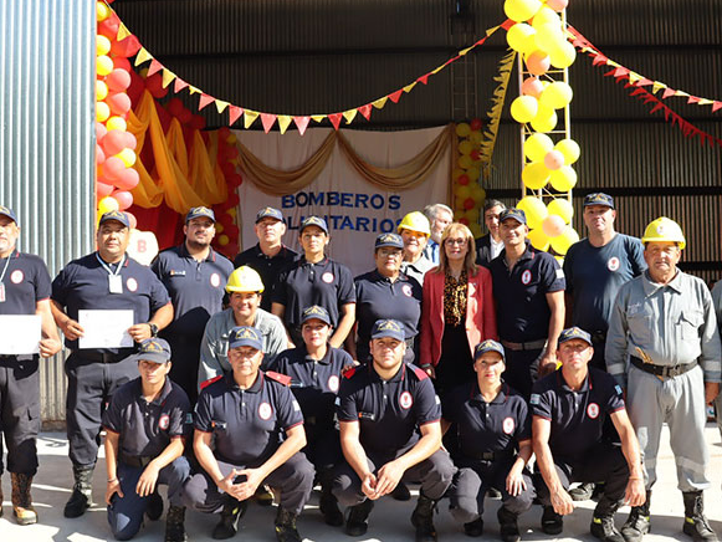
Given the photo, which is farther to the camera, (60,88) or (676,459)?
(60,88)

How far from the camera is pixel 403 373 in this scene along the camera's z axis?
3.76 metres

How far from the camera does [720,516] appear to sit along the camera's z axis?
4.05 meters

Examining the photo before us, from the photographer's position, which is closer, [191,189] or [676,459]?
[676,459]

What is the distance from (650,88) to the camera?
1309 centimetres

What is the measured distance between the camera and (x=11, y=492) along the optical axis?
13.6 ft

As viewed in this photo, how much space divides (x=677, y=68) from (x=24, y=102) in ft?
36.1

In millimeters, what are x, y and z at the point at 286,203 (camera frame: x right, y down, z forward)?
(-1239, -1123, 12523)

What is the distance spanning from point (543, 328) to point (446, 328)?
536 mm

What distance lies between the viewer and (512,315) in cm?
427

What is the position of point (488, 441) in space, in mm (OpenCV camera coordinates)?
(637, 852, 3788)

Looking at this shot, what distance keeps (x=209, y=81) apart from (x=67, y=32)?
6877mm

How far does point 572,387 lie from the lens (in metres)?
3.71

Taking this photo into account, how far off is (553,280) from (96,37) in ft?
14.5

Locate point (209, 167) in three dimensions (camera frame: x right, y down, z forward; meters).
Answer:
(-2.23, -1.53, 11.09)

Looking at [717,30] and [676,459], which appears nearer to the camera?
[676,459]

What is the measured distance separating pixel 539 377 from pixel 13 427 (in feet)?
9.18

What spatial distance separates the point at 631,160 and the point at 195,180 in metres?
7.59

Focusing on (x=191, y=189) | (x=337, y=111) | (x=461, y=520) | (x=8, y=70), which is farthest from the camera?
(x=337, y=111)

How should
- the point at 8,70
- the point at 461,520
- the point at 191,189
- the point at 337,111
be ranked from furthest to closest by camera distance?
the point at 337,111, the point at 191,189, the point at 8,70, the point at 461,520

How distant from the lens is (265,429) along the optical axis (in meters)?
3.66

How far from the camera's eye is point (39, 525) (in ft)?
12.6

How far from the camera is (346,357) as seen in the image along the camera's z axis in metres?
4.09
